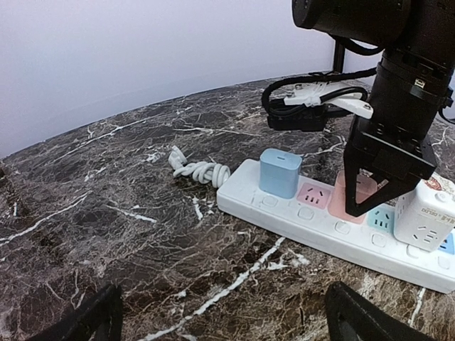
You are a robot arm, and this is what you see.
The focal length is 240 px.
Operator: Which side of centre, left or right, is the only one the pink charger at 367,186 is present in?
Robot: Right.
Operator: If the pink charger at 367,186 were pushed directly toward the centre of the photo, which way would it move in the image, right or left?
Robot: Left.
